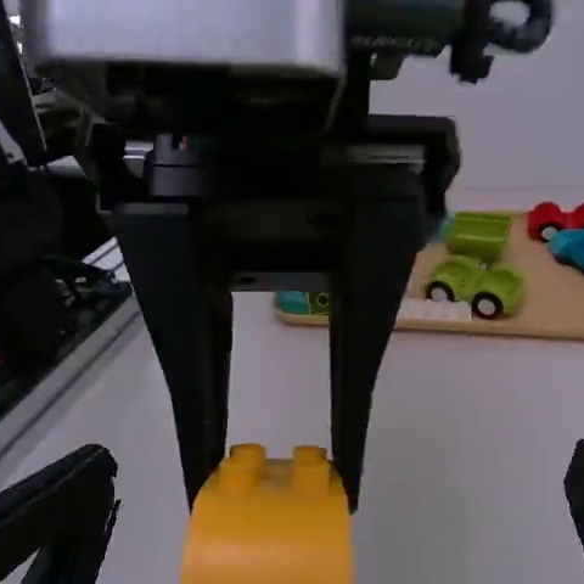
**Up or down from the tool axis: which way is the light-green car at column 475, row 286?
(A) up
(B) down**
(B) down

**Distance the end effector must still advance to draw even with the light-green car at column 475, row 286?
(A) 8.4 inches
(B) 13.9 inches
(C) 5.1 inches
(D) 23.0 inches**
(B) 13.9 inches

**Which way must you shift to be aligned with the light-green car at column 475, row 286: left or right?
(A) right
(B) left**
(A) right

